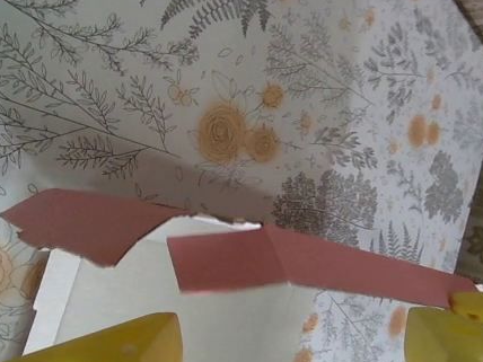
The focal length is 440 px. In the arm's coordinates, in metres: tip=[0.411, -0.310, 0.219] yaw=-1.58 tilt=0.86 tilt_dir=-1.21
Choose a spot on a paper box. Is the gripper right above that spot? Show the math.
Paper box: pixel (240, 283)
Going straight down, the gripper lands at: (18, 199)
Error right in the picture ≈ 0.029 m
Error up in the picture ≈ -0.015 m
Picture right, in the arm's axes = (cos(yaw), sin(yaw)) = (cos(-1.58), sin(-1.58)) = (-0.009, -1.000)
Picture up, in the arm's axes = (-sin(yaw), cos(yaw)) = (1.000, -0.009)
Move = error right * picture right + error up * picture up = 0.029 * (-0.009, -1.000) + (-0.015) * (1.000, -0.009) = (-0.015, -0.029) m
Target = tip + move = (0.411, -0.310) + (-0.015, -0.029) = (0.396, -0.339) m
Length of the move = sqrt((-0.015)^2 + (-0.029)^2) = 0.033 m
Lined up (within 0.02 m)? 0.033 >= 0.02, so no
